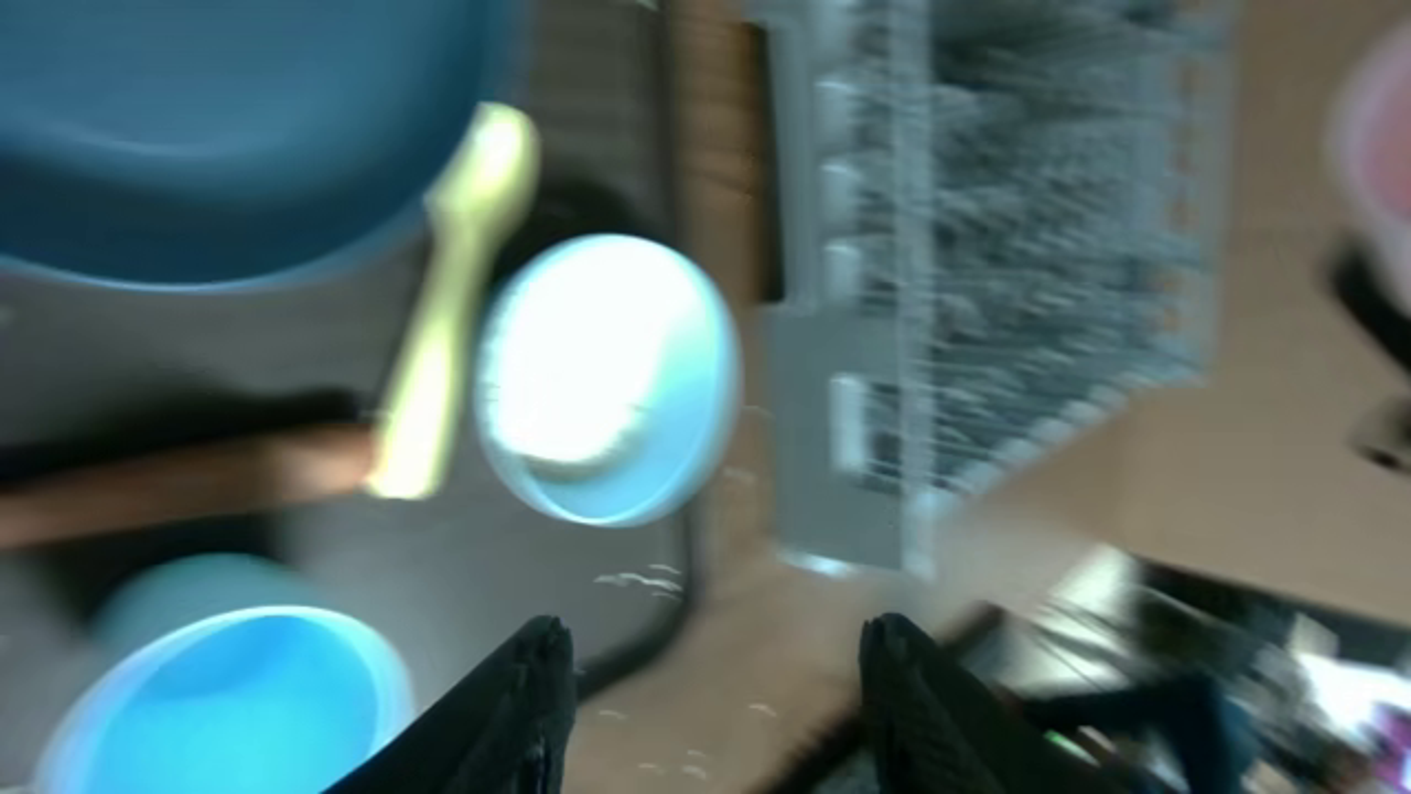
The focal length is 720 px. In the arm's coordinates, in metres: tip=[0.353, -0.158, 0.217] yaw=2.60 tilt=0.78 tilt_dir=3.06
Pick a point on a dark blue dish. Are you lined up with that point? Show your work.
Dark blue dish: pixel (232, 131)
Going straight down, the gripper lands at: (313, 429)
Gap right in the picture ≈ -0.015 m
Gap up in the picture ≈ 0.101 m
Picture right, in the arm's axes = (cos(yaw), sin(yaw)) = (cos(2.60), sin(2.60)) = (-0.857, 0.516)
Picture up, in the arm's axes = (-sin(yaw), cos(yaw)) = (-0.516, -0.857)
Move = gap right × picture right + gap up × picture up = -0.015 × (-0.857, 0.516) + 0.101 × (-0.516, -0.857) = (-0.039, -0.094) m
Goal = tip + move = (0.353, -0.158) + (-0.039, -0.094) = (0.314, -0.252) m
Length of the move = √((-0.039)² + (-0.094)²) = 0.102 m
Lined up (within 0.02 m)? 0.102 ≥ 0.02, so no
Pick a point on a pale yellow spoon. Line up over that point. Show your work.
Pale yellow spoon: pixel (481, 190)
Going straight down, the gripper lands at: (313, 429)
Gap right in the picture ≈ 0.068 m
Gap up in the picture ≈ 0.089 m
Picture right, in the arm's axes = (cos(yaw), sin(yaw)) = (cos(2.60), sin(2.60)) = (-0.857, 0.516)
Picture up, in the arm's axes = (-sin(yaw), cos(yaw)) = (-0.516, -0.857)
Move = gap right × picture right + gap up × picture up = 0.068 × (-0.857, 0.516) + 0.089 × (-0.516, -0.857) = (-0.104, -0.041) m
Goal = tip + move = (0.353, -0.158) + (-0.104, -0.041) = (0.249, -0.199) m
Length of the move = √((-0.104)² + (-0.041)²) = 0.112 m
Lined up before the move (within 0.02 m)? 0.112 ≥ 0.02, so no
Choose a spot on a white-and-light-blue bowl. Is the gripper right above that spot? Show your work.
White-and-light-blue bowl: pixel (625, 492)
Going straight down, the gripper lands at: (313, 429)
Gap right in the picture ≈ 0.121 m
Gap up in the picture ≈ -0.040 m
Picture right, in the arm's axes = (cos(yaw), sin(yaw)) = (cos(2.60), sin(2.60)) = (-0.857, 0.516)
Picture up, in the arm's axes = (-sin(yaw), cos(yaw)) = (-0.516, -0.857)
Move = gap right × picture right + gap up × picture up = 0.121 × (-0.857, 0.516) + (-0.040) × (-0.516, -0.857) = (-0.083, 0.097) m
Goal = tip + move = (0.353, -0.158) + (-0.083, 0.097) = (0.270, -0.061) m
Length of the move = √((-0.083)² + 0.097²) = 0.128 m
Lined up (within 0.02 m)? 0.128 ≥ 0.02, so no
